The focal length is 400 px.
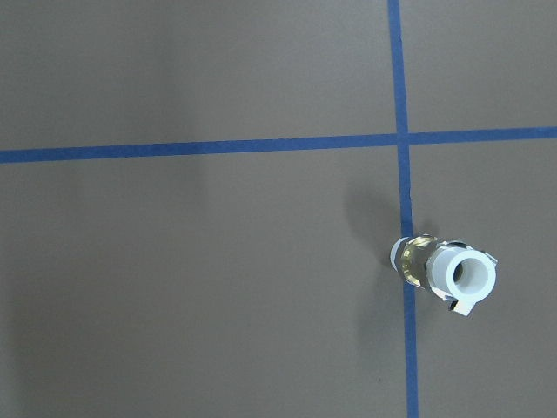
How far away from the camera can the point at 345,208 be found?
34.3 cm

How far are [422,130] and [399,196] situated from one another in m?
0.06

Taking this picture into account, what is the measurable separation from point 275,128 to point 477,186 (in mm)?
182

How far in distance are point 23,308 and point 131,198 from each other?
125 millimetres

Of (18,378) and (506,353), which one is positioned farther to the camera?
(506,353)

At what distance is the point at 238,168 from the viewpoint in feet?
1.10

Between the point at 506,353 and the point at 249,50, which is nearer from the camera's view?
the point at 249,50

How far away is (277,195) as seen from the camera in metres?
0.34

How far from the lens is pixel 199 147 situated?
0.33m

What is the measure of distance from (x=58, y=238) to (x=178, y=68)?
0.17 m

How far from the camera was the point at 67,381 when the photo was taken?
1.087ft

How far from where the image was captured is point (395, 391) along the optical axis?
0.35 meters

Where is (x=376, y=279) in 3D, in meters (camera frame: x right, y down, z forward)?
(0.084, 0.059, 0.347)

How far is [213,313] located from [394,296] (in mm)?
155

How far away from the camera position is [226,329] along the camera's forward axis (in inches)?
13.35

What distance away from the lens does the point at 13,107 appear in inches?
12.62

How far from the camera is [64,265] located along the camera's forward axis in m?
0.33

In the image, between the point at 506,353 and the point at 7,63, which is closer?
the point at 7,63

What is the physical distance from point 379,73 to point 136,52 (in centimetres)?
20.1

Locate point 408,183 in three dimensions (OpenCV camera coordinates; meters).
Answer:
(0.111, -0.024, 0.346)

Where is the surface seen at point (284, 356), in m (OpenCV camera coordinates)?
(0.005, 0.124, 0.343)
